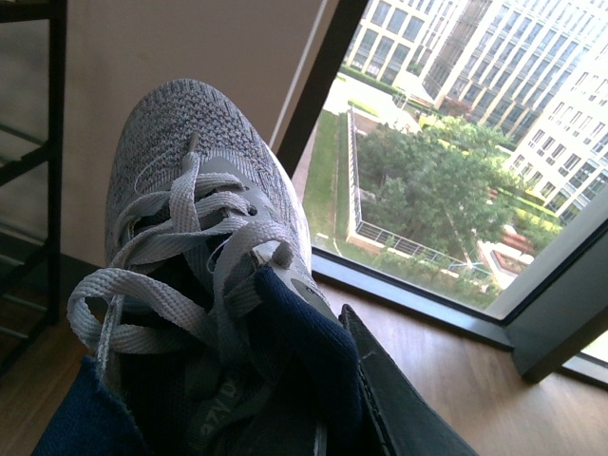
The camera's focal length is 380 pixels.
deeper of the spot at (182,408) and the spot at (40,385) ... spot at (40,385)
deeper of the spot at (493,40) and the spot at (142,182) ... spot at (493,40)
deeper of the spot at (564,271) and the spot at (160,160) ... spot at (564,271)
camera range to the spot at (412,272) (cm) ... 110.7
